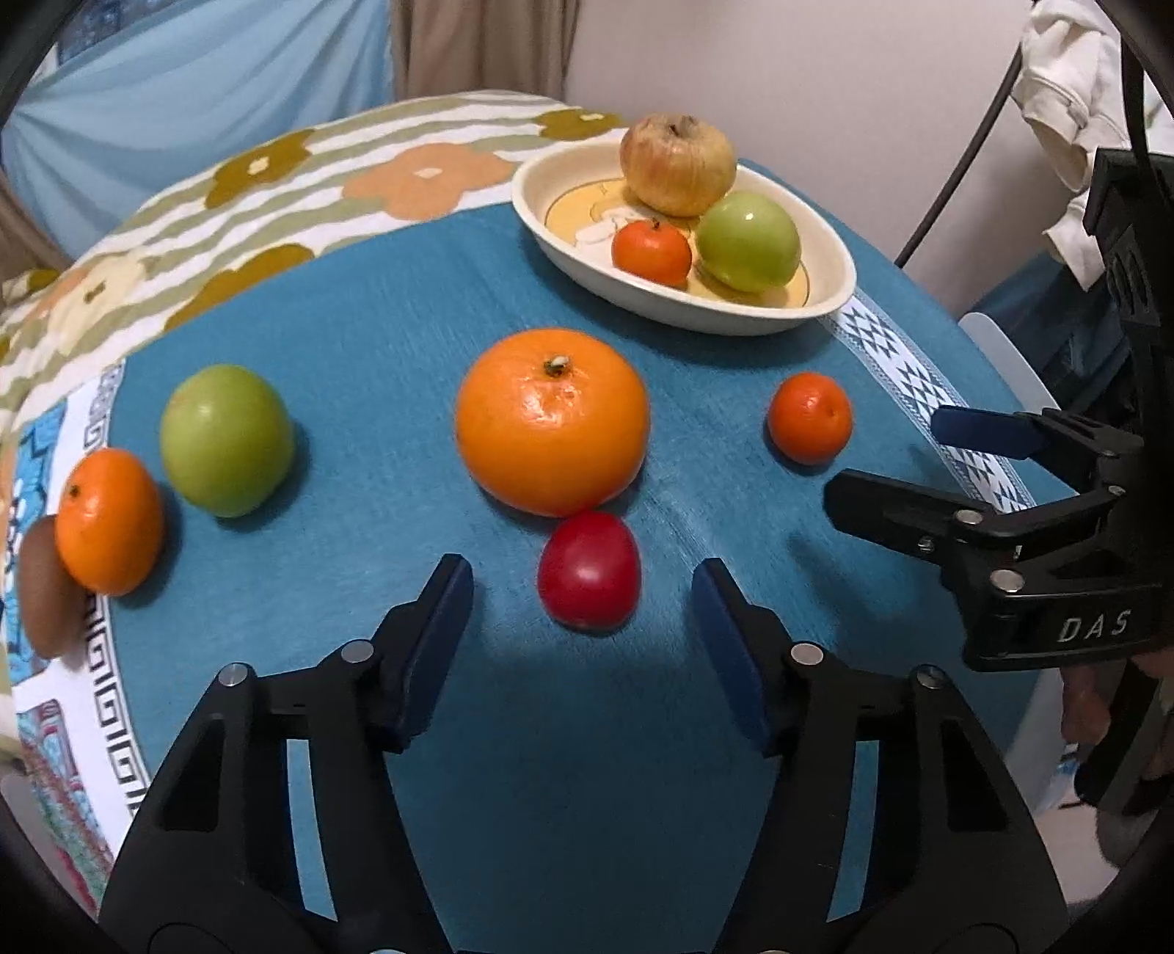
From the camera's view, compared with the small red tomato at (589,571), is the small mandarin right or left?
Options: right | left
right
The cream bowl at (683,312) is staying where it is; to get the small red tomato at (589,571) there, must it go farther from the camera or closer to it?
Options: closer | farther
farther
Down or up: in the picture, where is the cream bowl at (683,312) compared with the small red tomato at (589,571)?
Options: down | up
up
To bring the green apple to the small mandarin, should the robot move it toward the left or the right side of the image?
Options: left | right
right
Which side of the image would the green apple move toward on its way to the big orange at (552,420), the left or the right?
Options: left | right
right
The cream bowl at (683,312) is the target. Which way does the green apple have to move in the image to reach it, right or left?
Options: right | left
right
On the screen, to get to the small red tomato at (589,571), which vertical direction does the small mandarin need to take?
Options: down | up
down
